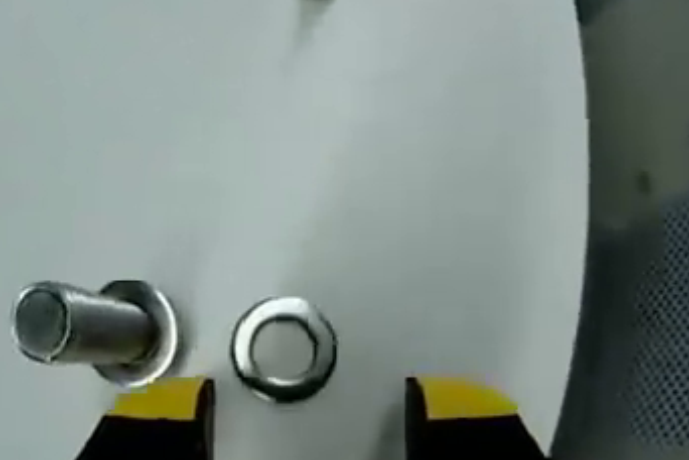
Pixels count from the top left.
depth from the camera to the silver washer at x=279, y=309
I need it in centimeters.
15.0 centimeters

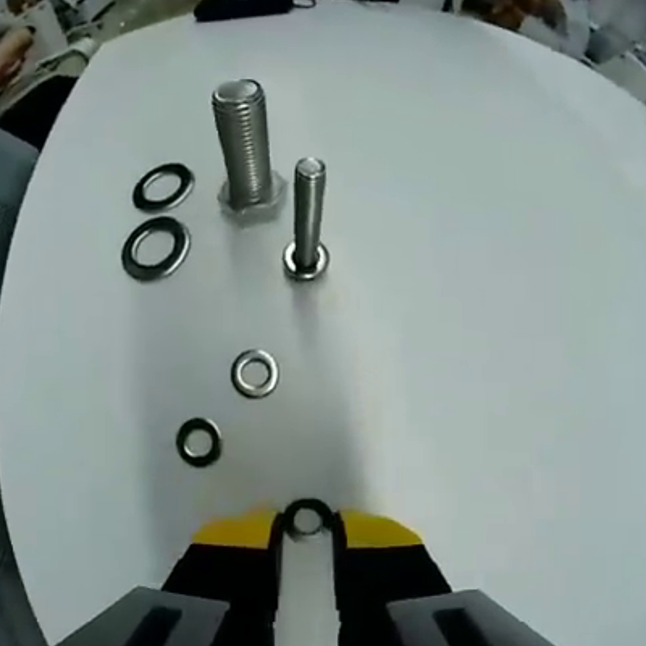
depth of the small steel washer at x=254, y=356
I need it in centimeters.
14.3 centimeters

